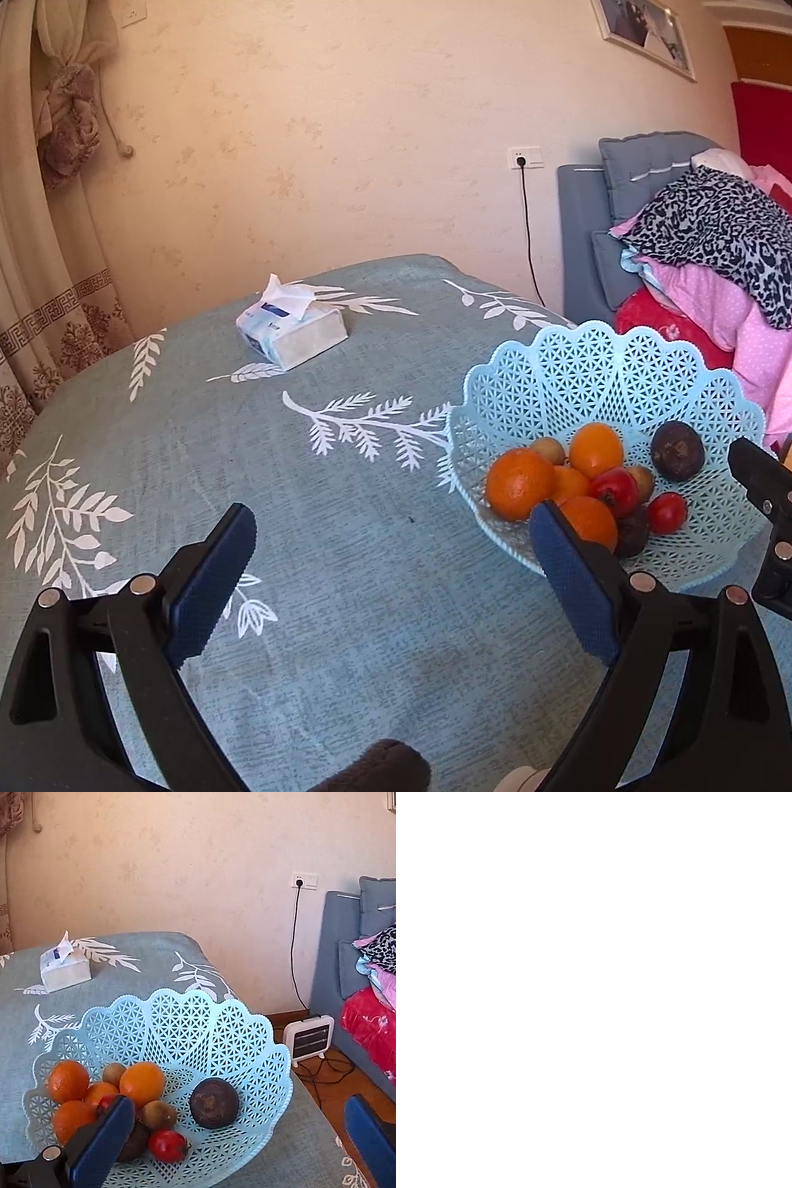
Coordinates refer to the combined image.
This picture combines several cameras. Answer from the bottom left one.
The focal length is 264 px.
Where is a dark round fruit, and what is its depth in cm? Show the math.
Location: (213, 1102)
Endpoints: (189, 1110), (239, 1096)
Apparent size = sqrt((239 - 189)^2 + (1110 - 1096)^2) = 52 px
Actual size: about 4.0 cm
Distance from the camera = focal length * actual size / apparent size = 264 * 4.0 / 52 = 20.3 cm
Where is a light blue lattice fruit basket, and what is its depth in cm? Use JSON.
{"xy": [196, 1017], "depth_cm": 27.0}
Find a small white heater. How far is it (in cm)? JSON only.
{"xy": [309, 1036], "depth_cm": 134.9}
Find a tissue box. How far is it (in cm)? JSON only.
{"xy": [64, 968], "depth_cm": 38.0}
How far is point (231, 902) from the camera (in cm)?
121.6
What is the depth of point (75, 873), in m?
0.874
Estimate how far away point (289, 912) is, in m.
1.348
